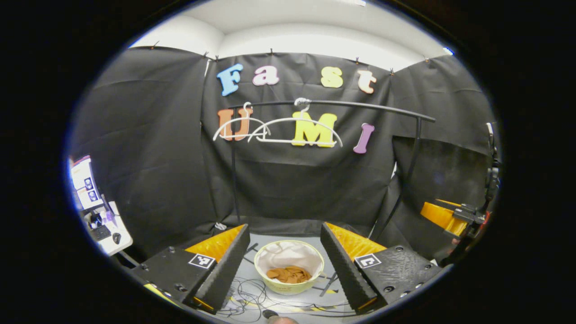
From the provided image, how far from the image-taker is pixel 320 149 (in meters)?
1.040

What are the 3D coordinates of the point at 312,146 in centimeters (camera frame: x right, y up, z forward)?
(19.2, 15.3, 104.0)

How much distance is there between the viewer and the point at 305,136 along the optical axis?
3.346ft

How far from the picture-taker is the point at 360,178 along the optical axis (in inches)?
42.72

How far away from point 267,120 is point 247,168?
1.493 feet

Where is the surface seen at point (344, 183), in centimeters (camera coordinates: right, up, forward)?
(48.6, -18.1, 114.9)

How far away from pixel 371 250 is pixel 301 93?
111.0cm

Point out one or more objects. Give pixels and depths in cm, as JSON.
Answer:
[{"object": "brown garment", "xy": [286, 274], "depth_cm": 68.0}, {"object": "black rail", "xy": [360, 105], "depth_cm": 37.9}]

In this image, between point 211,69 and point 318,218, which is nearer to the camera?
point 211,69

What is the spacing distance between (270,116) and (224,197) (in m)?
0.963

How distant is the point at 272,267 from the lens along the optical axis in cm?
75.1

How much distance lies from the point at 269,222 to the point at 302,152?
36.13 inches

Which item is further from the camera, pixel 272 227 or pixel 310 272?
pixel 272 227

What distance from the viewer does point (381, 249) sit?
0.240 feet

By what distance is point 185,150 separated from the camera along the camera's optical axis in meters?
0.937

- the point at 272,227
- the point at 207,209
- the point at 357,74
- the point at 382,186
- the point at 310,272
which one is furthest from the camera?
the point at 272,227

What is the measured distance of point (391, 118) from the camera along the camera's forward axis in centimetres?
86.9

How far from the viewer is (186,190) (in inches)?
38.58
